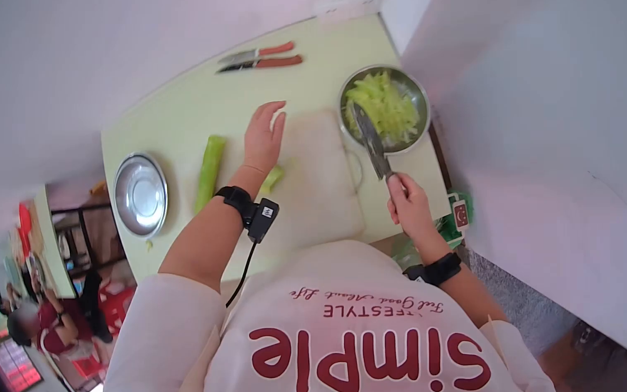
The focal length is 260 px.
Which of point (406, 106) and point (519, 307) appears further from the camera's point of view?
point (519, 307)

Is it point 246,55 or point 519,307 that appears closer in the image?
point 246,55

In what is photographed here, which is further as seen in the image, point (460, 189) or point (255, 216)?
point (460, 189)

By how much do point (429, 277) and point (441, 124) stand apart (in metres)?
0.88

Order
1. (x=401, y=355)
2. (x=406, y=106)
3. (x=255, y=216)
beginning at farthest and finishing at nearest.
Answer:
(x=406, y=106) → (x=255, y=216) → (x=401, y=355)

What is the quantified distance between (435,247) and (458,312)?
149 mm

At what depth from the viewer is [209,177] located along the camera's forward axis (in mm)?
574

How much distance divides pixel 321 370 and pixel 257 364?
4.8cm

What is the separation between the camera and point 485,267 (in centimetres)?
105.2

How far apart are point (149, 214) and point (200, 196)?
223 mm

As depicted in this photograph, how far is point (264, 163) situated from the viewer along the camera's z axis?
419 mm

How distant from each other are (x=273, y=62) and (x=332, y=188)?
345 millimetres

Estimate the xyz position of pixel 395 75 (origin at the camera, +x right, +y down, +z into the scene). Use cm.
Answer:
(19.4, -28.5, 53.6)

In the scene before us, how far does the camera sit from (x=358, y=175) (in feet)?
1.85

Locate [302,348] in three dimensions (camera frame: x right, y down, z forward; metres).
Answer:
(-0.011, 0.131, 0.191)

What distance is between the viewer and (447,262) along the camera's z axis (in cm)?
34.8

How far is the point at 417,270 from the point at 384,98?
36.3 cm

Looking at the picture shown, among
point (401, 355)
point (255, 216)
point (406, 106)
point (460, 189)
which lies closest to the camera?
point (401, 355)

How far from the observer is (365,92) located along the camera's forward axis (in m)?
0.51

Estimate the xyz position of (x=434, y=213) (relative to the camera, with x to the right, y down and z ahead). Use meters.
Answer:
(0.283, 0.046, 0.552)

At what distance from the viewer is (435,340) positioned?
0.584 ft

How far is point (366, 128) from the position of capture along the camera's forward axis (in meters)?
0.44

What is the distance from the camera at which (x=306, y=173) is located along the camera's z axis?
0.56 m
